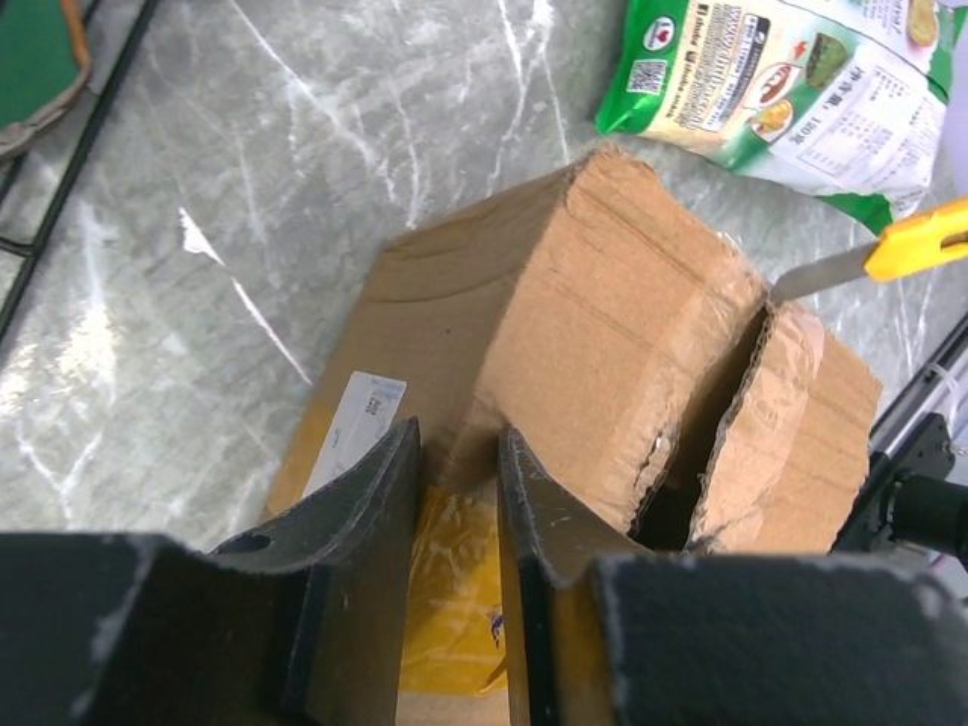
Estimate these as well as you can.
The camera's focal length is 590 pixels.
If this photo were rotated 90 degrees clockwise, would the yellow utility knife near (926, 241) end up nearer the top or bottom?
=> bottom
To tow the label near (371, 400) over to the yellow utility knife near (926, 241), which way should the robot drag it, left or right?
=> right
